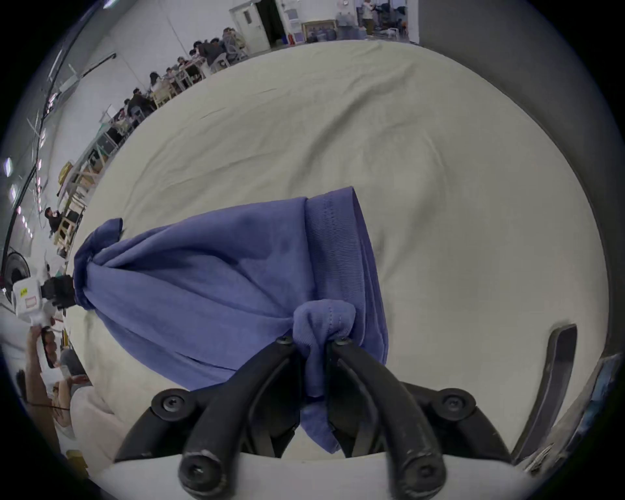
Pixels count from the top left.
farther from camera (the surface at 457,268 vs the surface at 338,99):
surface at 338,99
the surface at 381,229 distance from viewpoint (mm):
125
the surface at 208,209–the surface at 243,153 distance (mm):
77
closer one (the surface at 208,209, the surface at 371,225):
surface at 371,225
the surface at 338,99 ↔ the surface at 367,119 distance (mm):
73
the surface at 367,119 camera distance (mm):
172
